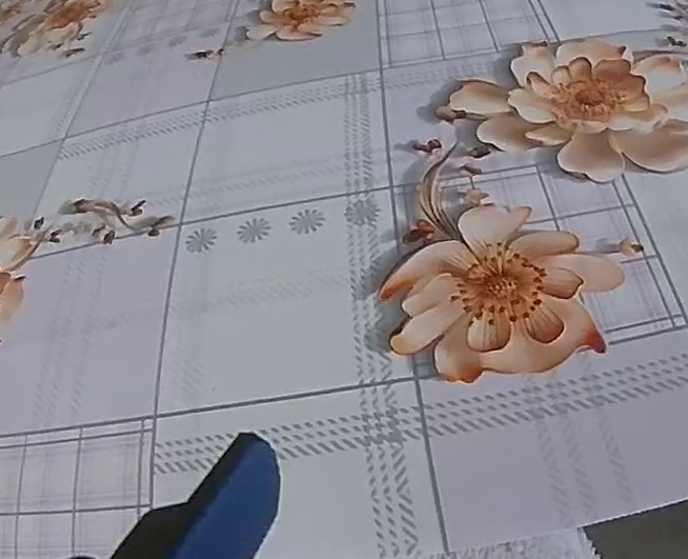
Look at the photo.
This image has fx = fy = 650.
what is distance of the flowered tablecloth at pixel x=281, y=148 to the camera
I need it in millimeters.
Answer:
310mm
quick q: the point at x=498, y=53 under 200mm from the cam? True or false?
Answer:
false
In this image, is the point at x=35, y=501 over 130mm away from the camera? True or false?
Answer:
true
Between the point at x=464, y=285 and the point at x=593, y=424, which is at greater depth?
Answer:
the point at x=464, y=285
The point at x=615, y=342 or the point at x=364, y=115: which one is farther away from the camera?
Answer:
the point at x=364, y=115
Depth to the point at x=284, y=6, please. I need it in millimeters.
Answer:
408mm
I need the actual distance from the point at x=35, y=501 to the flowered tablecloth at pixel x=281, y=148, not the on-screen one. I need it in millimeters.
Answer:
193mm
